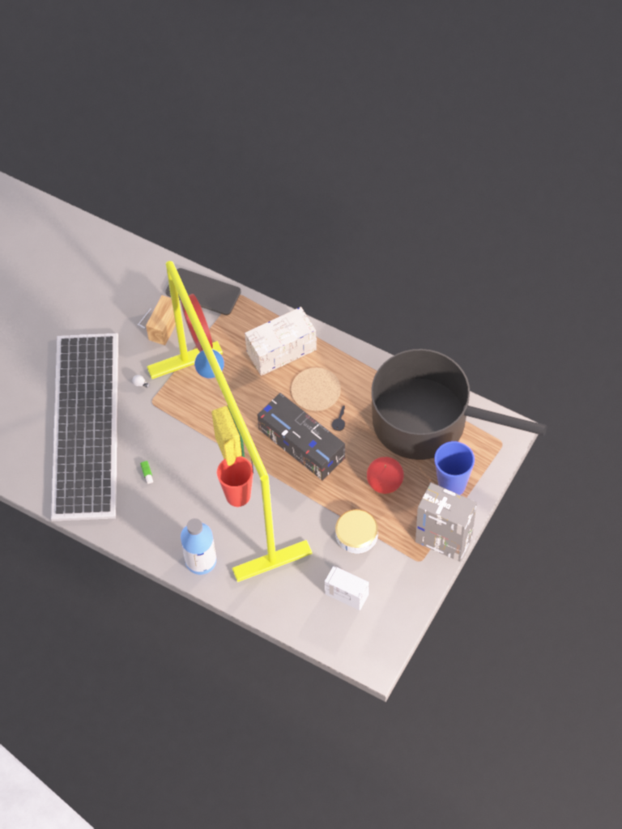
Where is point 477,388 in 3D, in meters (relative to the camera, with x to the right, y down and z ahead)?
(0.437, -0.069, 4.842)

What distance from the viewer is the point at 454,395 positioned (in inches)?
151.94

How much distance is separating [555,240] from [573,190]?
0.176 metres

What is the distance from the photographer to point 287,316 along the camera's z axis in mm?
3872

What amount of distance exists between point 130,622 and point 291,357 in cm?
99.0

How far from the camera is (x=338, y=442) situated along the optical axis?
373.9cm

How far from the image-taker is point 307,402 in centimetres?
385.8

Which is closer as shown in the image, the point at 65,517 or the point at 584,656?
the point at 65,517

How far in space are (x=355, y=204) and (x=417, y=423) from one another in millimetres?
1440

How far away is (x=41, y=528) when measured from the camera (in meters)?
4.672

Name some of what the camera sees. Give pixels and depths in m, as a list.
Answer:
- pot (427,405): 3.849 m

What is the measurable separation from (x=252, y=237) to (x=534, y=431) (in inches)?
64.19

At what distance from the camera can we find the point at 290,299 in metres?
4.987

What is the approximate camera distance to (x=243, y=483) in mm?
3576

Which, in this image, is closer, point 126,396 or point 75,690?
point 126,396

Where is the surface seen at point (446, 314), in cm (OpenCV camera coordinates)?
(36.4, -26.9, 495.4)

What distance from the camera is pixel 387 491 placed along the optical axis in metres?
3.721
